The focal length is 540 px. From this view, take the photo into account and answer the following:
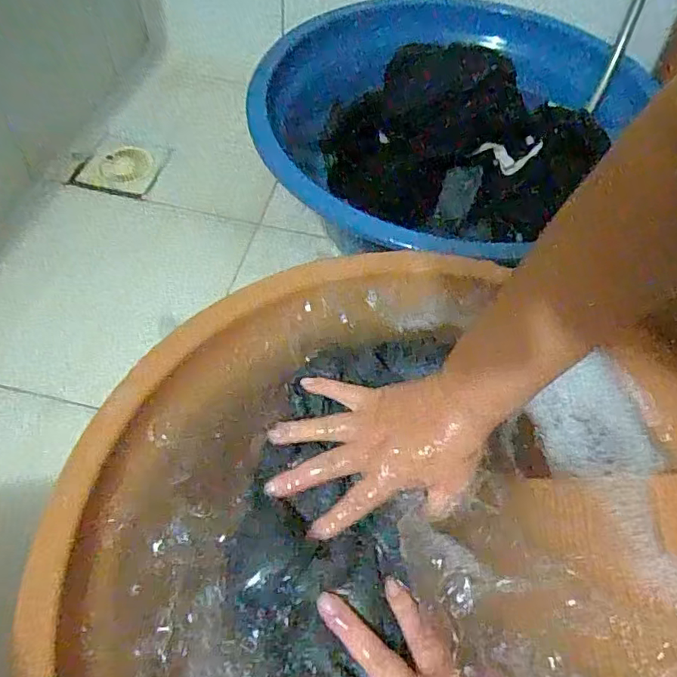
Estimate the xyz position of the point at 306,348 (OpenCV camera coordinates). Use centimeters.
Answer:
(-2.7, 0.9, 45.6)

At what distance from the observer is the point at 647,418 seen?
16.77 inches

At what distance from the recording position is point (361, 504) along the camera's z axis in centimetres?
37.7

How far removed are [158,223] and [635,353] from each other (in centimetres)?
59.1

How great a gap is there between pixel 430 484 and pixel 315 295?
18.3cm

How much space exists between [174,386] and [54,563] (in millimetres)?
139

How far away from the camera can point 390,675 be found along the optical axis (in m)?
0.320

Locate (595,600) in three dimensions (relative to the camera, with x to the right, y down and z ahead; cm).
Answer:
(16.7, 17.0, 35.1)

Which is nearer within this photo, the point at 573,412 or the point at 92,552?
the point at 92,552

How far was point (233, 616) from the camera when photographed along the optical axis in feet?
1.086

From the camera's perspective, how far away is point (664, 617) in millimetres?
344

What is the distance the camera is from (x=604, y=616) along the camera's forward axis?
0.345 metres

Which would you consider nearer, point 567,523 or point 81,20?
point 567,523

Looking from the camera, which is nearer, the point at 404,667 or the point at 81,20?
the point at 404,667

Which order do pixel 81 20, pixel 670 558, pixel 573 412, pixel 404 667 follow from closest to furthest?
pixel 404 667 < pixel 670 558 < pixel 573 412 < pixel 81 20

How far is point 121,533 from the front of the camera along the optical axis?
359mm

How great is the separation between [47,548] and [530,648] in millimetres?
312

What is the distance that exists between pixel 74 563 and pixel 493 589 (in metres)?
0.262

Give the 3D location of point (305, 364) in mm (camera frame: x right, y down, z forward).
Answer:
(-27, 22, 449)

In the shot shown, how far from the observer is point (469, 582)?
0.324 m

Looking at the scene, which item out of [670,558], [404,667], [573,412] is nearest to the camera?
[404,667]

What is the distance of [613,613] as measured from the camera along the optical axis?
346mm

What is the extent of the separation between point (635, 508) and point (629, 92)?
0.535m
